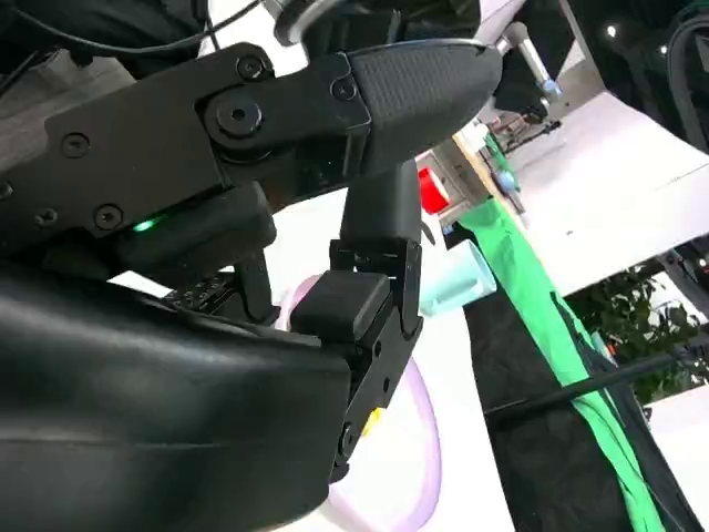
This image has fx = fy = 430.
What's the depth to the spot at (400,210)? 127 millimetres
